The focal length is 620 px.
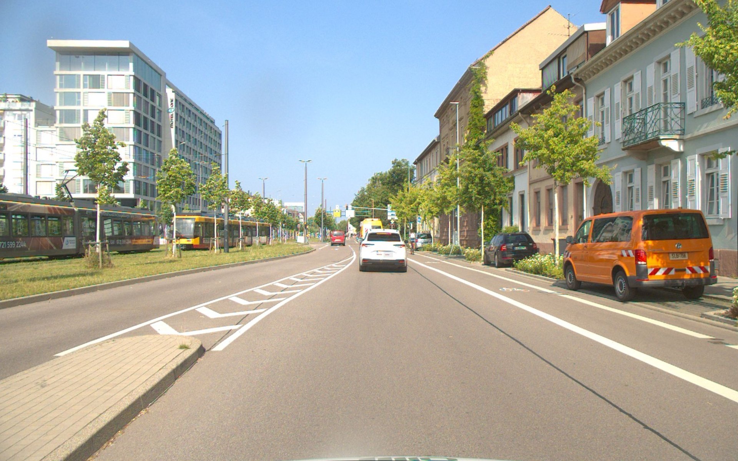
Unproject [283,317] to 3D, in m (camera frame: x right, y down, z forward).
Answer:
(-1.69, 1.60, 11.46)

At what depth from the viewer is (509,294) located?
17.0m

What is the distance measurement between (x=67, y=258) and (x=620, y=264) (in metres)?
33.1

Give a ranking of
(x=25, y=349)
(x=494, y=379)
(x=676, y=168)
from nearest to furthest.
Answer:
(x=494, y=379) → (x=25, y=349) → (x=676, y=168)

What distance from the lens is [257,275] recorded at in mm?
23473

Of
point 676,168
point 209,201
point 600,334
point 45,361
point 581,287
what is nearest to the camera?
point 45,361

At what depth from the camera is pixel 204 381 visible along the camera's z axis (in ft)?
20.9

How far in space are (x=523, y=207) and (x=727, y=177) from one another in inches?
860

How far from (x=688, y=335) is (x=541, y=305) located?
4389 mm

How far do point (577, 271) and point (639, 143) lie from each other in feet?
30.8

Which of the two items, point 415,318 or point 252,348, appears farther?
point 415,318

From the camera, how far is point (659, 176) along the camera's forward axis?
22478 mm

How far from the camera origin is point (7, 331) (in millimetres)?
9443

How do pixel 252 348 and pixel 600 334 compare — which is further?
pixel 600 334

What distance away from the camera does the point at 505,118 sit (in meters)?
44.4

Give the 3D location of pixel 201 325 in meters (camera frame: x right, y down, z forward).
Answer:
(-2.89, 1.56, 10.30)

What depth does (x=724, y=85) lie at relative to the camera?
10.6m

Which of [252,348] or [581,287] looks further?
[581,287]

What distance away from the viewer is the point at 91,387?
5588mm

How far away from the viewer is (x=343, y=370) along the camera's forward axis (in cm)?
704

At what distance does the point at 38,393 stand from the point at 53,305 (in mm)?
8210

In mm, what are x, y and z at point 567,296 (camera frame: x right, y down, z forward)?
(5144, 1765, 16549)

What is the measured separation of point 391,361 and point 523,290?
11534 mm
